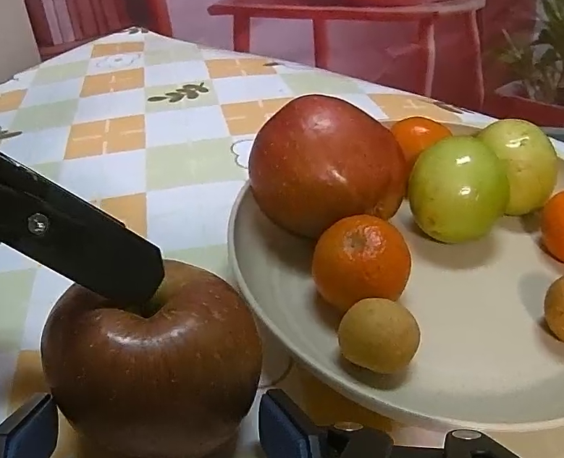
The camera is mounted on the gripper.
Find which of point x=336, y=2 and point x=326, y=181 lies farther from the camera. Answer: Point x=336, y=2
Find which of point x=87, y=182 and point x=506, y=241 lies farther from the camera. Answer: Point x=87, y=182
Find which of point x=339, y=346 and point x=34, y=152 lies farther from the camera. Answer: Point x=34, y=152
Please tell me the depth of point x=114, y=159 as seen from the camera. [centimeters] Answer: 32.5 centimeters
